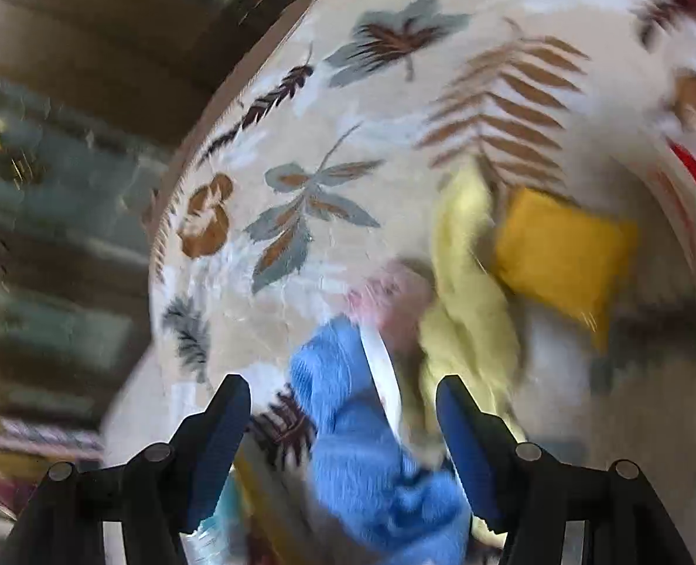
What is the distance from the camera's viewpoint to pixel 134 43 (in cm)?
62.7

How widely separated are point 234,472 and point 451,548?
163 millimetres

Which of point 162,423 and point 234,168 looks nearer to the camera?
point 234,168

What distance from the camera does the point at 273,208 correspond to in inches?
13.08

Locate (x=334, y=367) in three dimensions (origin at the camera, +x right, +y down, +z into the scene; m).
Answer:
(-0.008, 0.050, 0.210)

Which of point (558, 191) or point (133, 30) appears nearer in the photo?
point (558, 191)

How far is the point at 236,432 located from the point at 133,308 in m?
1.496

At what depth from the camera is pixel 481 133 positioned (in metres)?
0.211

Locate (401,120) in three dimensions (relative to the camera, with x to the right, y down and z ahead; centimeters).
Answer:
(4.1, -12.6, 25.8)

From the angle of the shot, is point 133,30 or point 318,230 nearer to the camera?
point 318,230

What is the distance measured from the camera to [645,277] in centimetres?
13.5

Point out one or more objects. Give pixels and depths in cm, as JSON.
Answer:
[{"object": "yellow cloth", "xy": [464, 301], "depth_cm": 16.5}, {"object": "orange-yellow packet", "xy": [563, 254], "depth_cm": 14.7}, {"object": "blue cloth", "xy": [371, 452], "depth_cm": 17.1}]

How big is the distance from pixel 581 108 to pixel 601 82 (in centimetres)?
2.9

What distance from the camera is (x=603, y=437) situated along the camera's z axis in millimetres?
132

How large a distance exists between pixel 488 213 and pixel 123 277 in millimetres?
1367

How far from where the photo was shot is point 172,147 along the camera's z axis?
91.1 centimetres

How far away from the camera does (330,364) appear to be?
0.213m

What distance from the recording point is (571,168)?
0.172 meters
